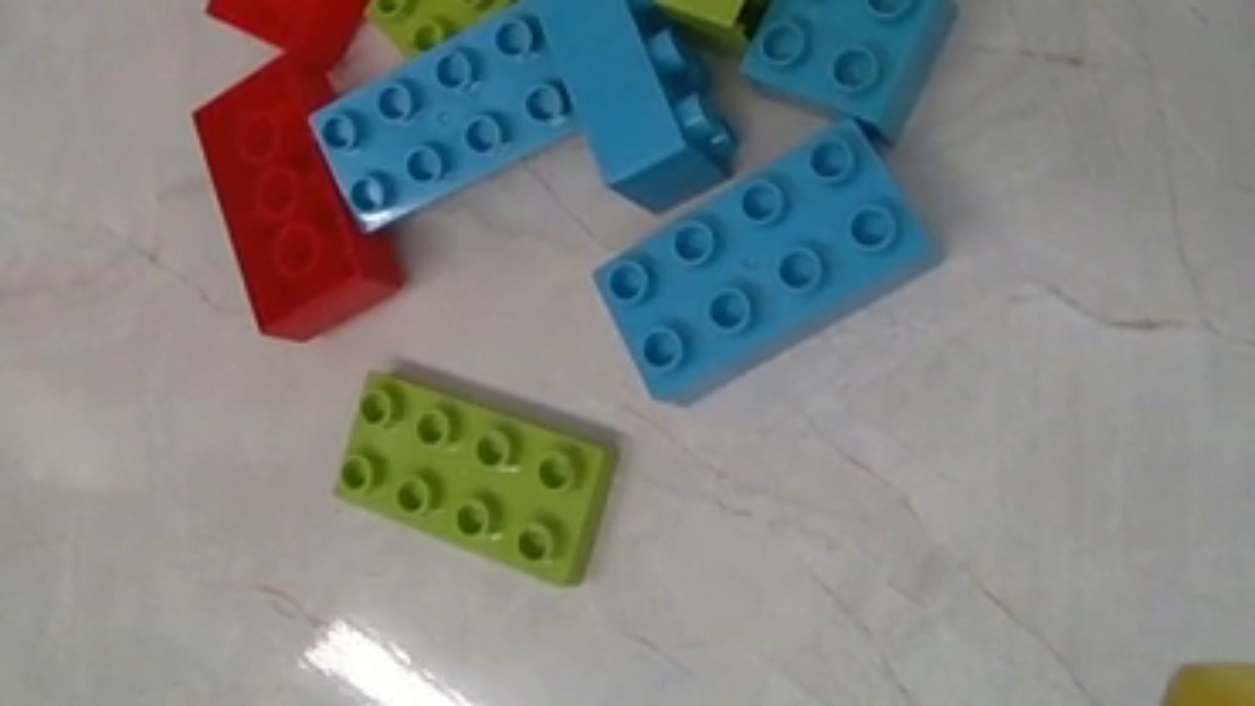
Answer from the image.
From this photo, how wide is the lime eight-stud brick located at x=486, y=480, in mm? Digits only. 31
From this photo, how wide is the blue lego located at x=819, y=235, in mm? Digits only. 33
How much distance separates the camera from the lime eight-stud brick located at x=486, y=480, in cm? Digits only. 30.1
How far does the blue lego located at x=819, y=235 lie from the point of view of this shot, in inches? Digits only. 10.5
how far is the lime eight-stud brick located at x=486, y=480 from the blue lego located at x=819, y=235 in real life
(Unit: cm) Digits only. 9.2
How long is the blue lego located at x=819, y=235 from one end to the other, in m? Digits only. 0.062
